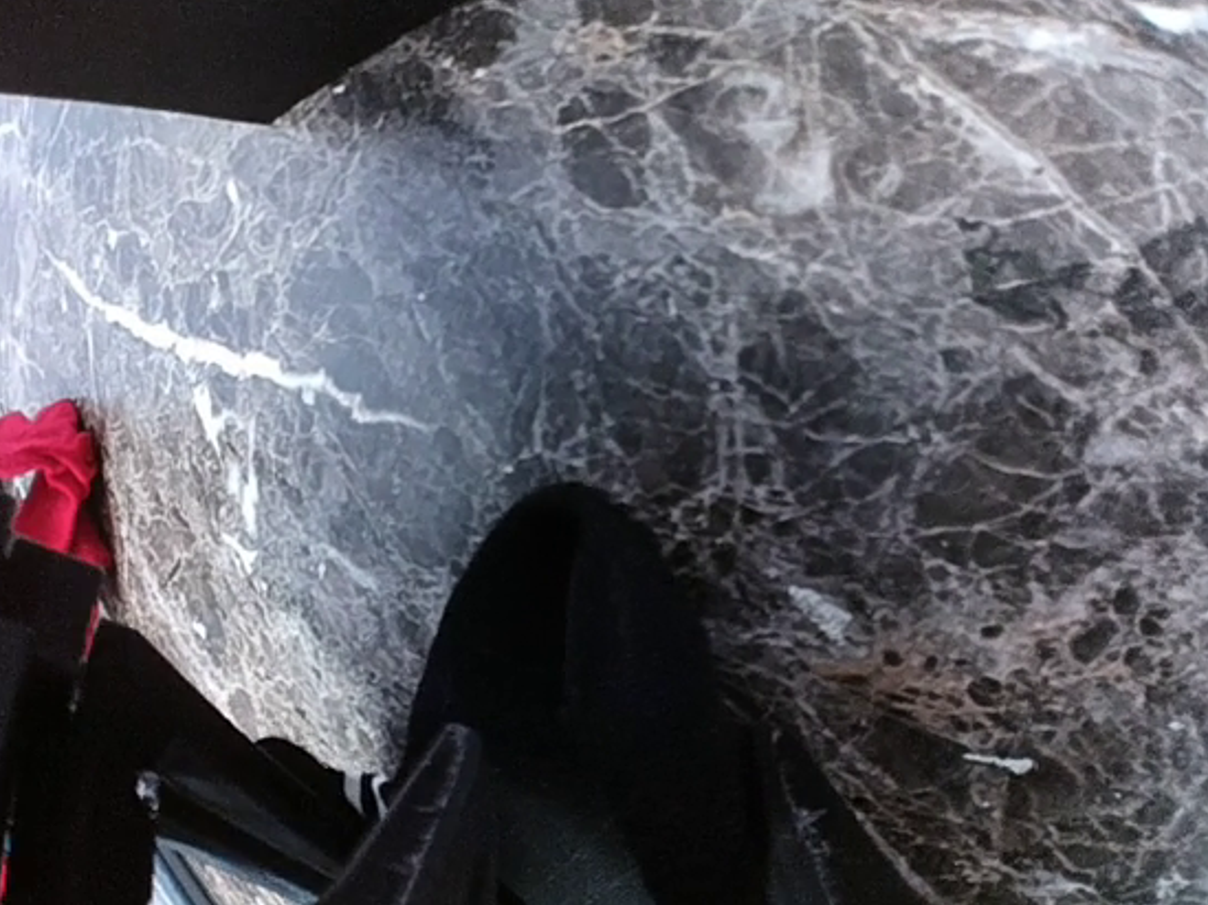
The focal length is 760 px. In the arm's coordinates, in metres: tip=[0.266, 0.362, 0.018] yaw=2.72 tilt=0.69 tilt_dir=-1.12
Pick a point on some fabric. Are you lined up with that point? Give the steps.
Fabric: pixel (47, 445)
Where the gripper would land if lowered vertically: (618, 815)
Offset right in the image ≈ -0.228 m
Offset up in the image ≈ 0.047 m
Image right, in the arm's axes = (cos(yaw), sin(yaw)) = (cos(2.72), sin(2.72)) = (-0.912, 0.409)
Image up, in the arm's axes = (-sin(yaw), cos(yaw)) = (-0.409, -0.912)
Move = offset right × image right + offset up × image up = -0.228 × (-0.912, 0.409) + 0.047 × (-0.409, -0.912) = (0.189, -0.136) m
New position = tip + move = (0.266, 0.362) + (0.189, -0.136) = (0.455, 0.226) m
Distance to move = √(0.189² + (-0.136)²) = 0.233 m
Lined up (within 0.02 m)? 0.233 ≥ 0.02, so no
